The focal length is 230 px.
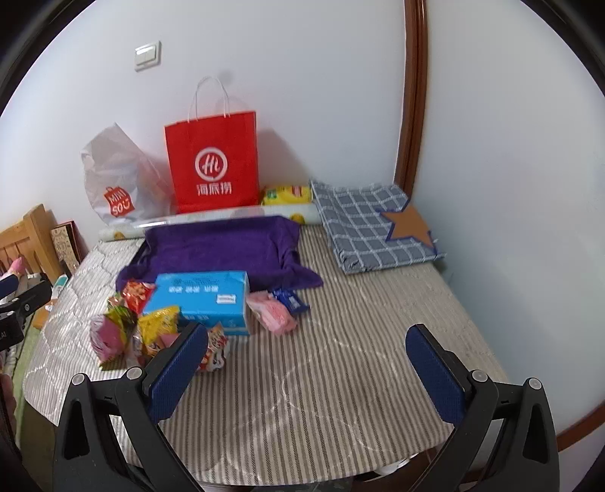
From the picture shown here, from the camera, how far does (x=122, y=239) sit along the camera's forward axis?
49.7 centimetres

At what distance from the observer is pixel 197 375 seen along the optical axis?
10.05 inches

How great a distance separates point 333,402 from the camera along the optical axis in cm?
24.3

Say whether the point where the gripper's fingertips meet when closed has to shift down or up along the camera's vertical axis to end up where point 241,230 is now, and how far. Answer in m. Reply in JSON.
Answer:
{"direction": "up", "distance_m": 0.100}

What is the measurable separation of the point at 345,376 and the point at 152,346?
24.4 cm

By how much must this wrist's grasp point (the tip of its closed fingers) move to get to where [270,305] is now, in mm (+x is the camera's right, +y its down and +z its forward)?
(-53, 29, 186)

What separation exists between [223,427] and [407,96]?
87.4 cm

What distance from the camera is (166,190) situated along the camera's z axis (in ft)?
1.803

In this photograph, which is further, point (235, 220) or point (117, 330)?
point (235, 220)

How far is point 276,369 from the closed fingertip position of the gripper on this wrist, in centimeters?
18.9

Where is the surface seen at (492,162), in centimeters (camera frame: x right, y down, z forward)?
(39.8, -20.6, 35.2)

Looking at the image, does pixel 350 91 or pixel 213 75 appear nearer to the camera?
pixel 213 75

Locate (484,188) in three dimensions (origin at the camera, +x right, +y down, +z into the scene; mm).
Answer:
(396, -155, 395)

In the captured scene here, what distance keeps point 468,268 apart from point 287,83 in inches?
26.76

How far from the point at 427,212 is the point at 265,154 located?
20.30 inches

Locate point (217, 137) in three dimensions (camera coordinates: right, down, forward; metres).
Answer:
(-0.210, -0.279, 0.461)

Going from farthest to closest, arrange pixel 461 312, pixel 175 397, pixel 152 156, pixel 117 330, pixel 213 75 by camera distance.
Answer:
pixel 152 156, pixel 213 75, pixel 461 312, pixel 117 330, pixel 175 397

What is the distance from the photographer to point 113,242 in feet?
1.601

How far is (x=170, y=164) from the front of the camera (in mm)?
478

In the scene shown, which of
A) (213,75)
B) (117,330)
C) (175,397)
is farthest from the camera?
(213,75)

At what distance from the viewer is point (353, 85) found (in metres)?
0.534

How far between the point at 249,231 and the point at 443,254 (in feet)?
1.499

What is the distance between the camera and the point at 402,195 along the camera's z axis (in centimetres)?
59.8

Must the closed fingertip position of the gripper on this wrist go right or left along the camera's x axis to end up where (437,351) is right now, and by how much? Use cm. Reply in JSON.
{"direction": "right", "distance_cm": 5.4}

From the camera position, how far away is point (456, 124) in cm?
42.9

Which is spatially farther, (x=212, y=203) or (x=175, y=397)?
(x=212, y=203)

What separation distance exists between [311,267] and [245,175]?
0.921ft
